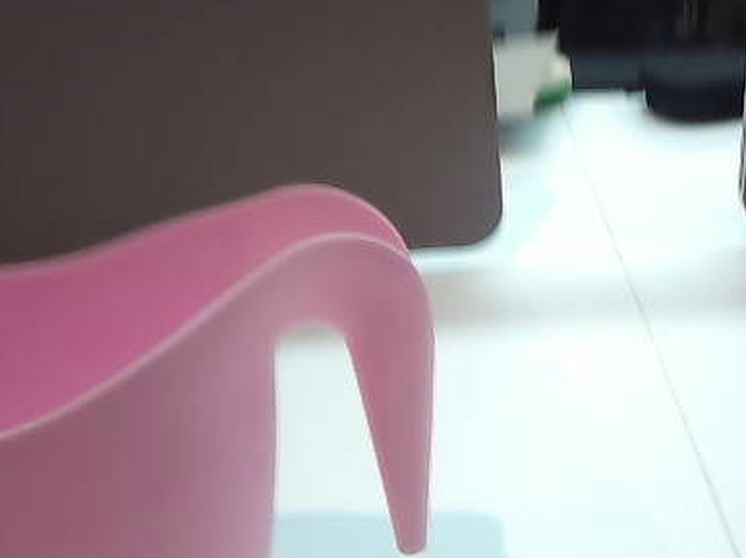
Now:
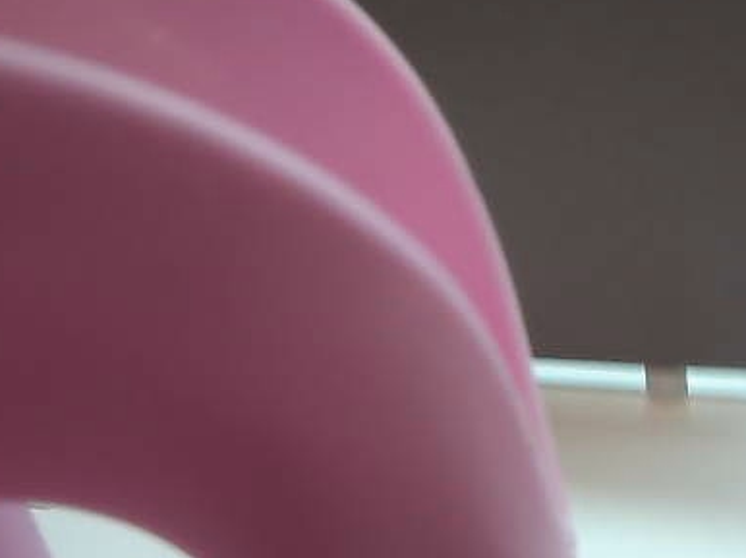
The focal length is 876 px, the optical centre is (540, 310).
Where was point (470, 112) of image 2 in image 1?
[237, 77]
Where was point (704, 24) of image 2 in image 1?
[397, 22]
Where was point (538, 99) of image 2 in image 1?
[287, 68]
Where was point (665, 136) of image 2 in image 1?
[376, 93]
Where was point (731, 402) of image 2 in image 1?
[428, 275]
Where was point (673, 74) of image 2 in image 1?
[379, 53]
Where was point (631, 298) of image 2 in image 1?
hidden
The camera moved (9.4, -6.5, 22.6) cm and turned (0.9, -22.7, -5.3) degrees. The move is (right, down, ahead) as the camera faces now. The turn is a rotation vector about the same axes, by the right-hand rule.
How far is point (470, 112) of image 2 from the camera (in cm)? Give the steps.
Same point in image 1: (237, 77)
Lens distortion: small
Corrected for the turn = (237, 77) rotated by (-0.9, 22.7, 5.3) degrees = (616, 93)
Parallax in x = 616 - 470 = 146 px
Pixels from centre = 616 - 540 = 76 px
Depth = (focal length × move right - pixels from centre × move ahead) / parallax = (876 × 9.4 - 76 × 22.6) / 146 = (8234.4 - 1717.6) / 146 = 6516.8 / 146 = 44.6 cm
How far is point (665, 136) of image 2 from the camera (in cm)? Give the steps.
Same point in image 1: (376, 93)
Lens distortion: small
Corrected for the turn = (376, 93) rotated by (-0.9, 22.7, 5.3) degrees = (748, 108)
Parallax in x = 748 - 665 = 83 px
Pixels from centre = 748 - 540 = 208 px
Depth = (focal length × move right - pixels from centre × move ahead) / parallax = (876 × 9.4 - 208 × 22.6) / 83 = (8234.4 - 4700.8) / 83 = 3533.6 / 83 = 42.6 cm
